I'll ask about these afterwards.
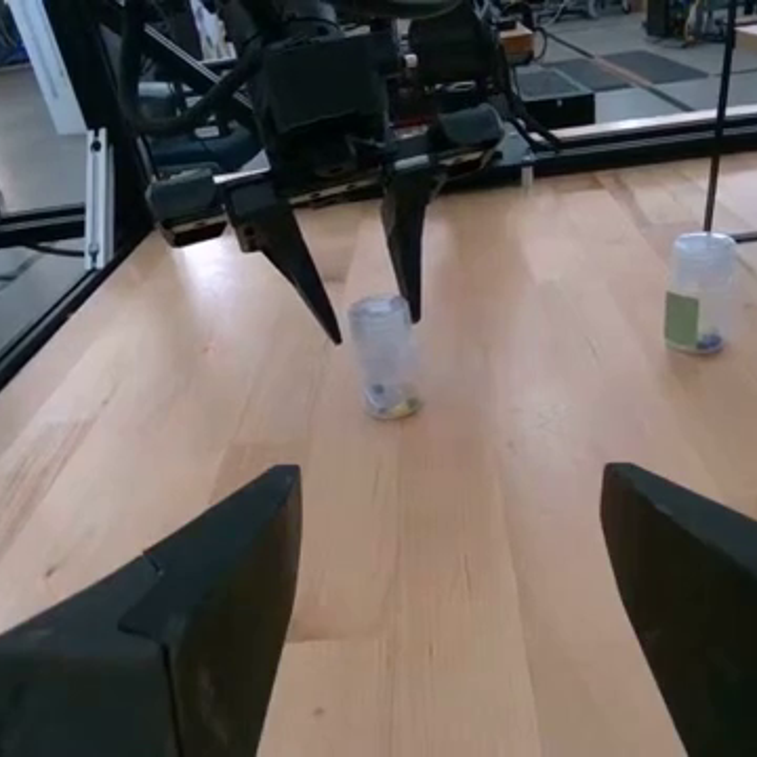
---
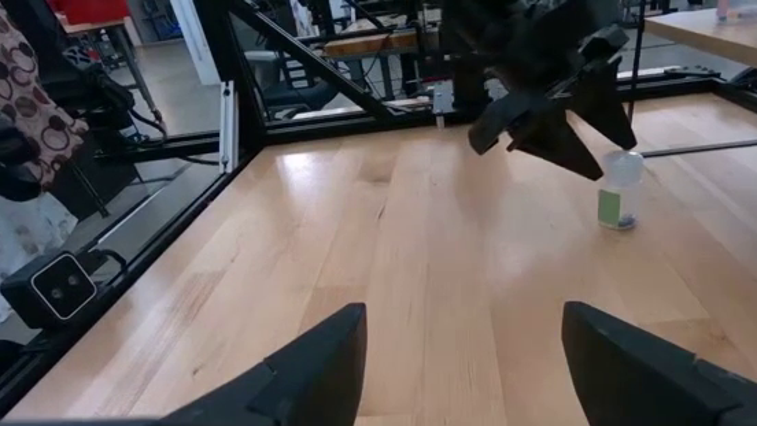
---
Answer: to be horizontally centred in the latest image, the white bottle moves left.
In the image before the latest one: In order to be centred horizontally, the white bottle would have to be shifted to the left.
